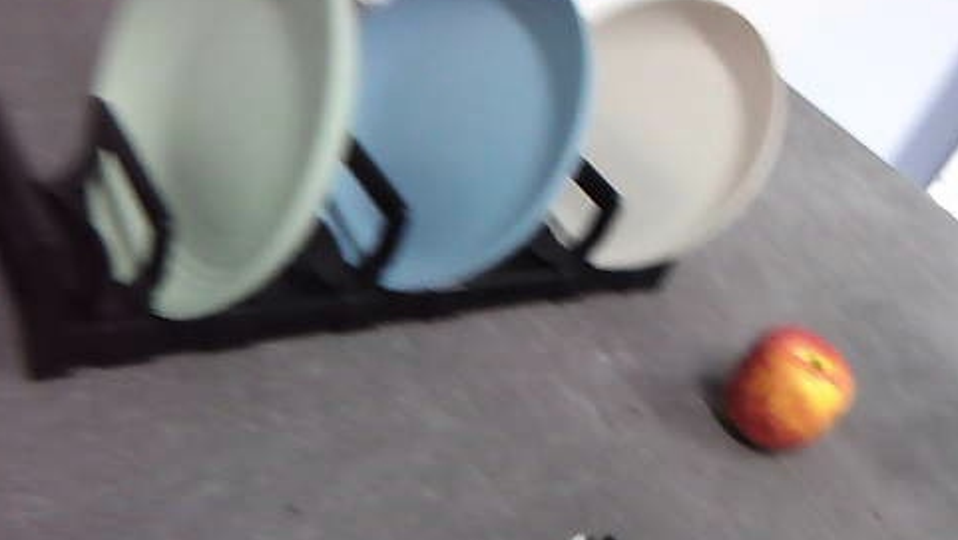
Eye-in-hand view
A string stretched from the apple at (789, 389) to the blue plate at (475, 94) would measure 25.1 cm.
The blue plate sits 52.1 cm from the camera.
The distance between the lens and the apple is 53.4 cm.
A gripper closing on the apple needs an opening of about 7.7 cm.
